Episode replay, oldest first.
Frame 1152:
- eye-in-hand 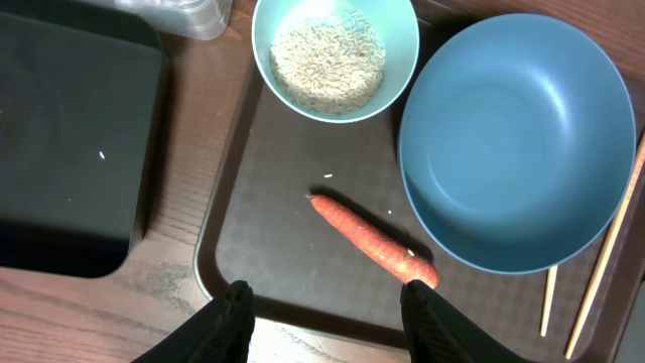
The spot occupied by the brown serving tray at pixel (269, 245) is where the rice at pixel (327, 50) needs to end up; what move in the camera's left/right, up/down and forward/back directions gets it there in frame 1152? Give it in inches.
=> Left: 2.0 in, then down: 6.3 in, then forward: 0.8 in
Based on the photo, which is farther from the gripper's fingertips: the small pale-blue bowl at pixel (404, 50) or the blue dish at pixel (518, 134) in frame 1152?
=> The blue dish
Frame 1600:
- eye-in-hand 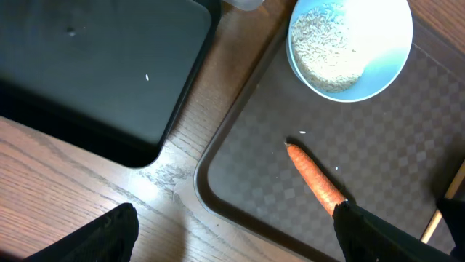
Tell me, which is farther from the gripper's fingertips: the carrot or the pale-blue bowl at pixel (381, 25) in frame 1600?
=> The pale-blue bowl
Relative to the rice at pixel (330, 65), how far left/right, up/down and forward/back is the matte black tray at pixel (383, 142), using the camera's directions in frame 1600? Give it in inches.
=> Right: 3.2 in, then down: 3.3 in, then forward: 1.5 in
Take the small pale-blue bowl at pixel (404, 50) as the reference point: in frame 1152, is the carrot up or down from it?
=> Down
